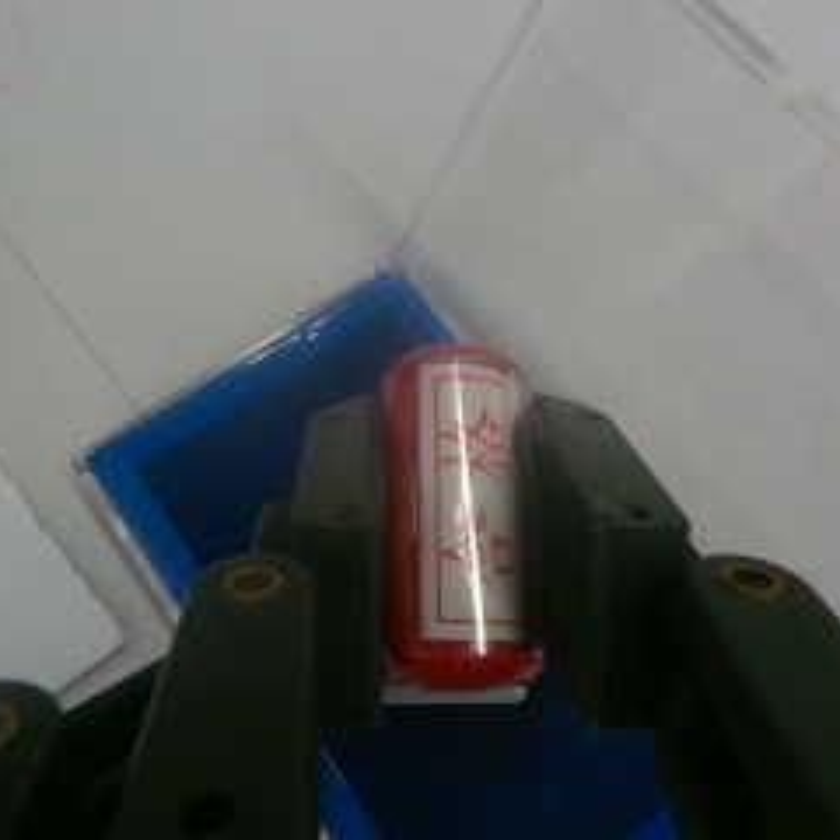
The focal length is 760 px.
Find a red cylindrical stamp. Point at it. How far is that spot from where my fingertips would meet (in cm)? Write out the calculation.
Where the fingertips would meet: at (446, 477), depth: about 11.2 cm
Red cylindrical stamp: at (456, 638), depth: about 8.7 cm
Ahead = object depth - fingertip depth = 8.7 - 11.2 = -2.5 cm
Right of the fingertips: about -0.1 cm
Down from the fingertips: about 1.7 cm
Total distance = sqrt(ahead^2 + right^2 + down^2) = sqrt((-2.5)^2 + (-0.1)^2 + 1.7^2) = 3.0 cm
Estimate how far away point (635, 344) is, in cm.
19.4
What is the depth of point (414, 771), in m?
0.14
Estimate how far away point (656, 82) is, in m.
0.23
